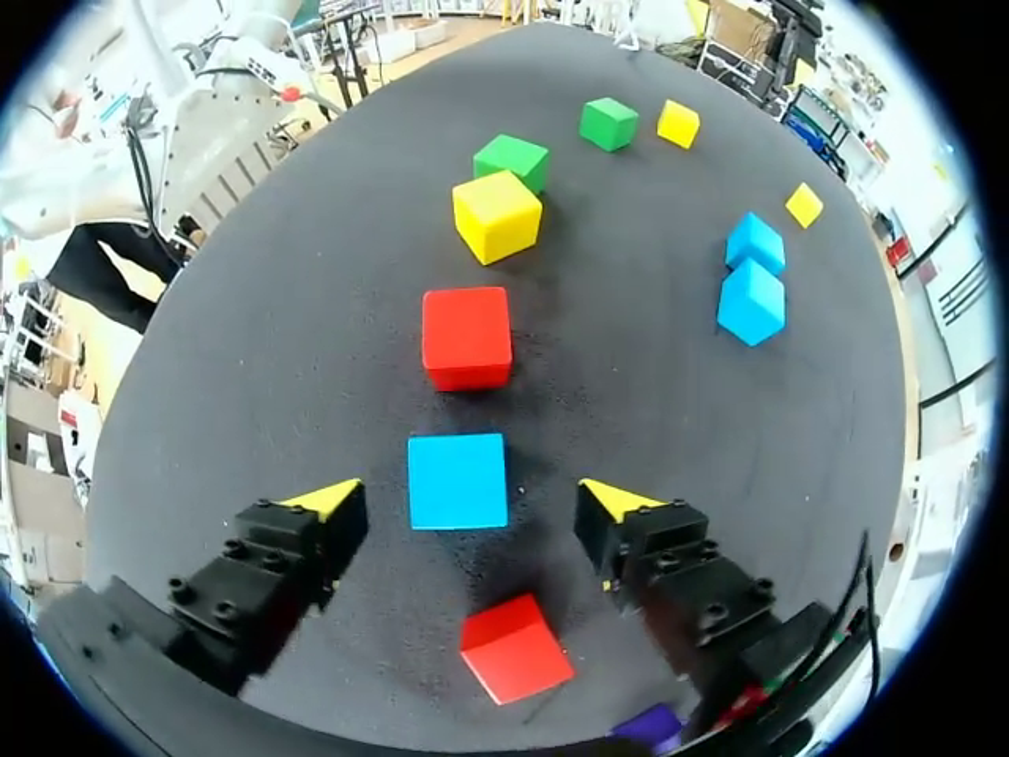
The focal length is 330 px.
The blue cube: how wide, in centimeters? 3.1 cm
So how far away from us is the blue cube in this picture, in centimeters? 9.7 cm
